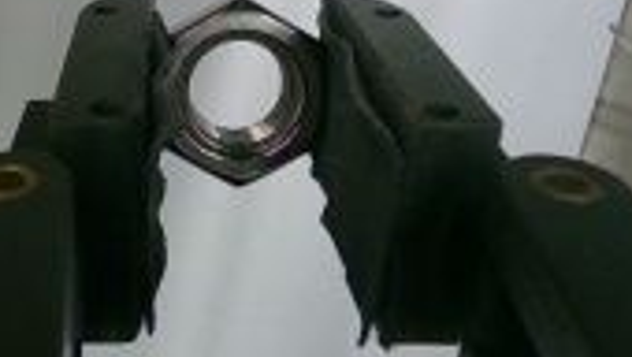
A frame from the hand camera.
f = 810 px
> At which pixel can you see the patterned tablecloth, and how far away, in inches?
no patterned tablecloth in this image
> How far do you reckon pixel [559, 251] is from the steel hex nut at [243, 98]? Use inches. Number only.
9.8
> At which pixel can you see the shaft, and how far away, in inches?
shaft not visible
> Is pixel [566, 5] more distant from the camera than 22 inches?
no
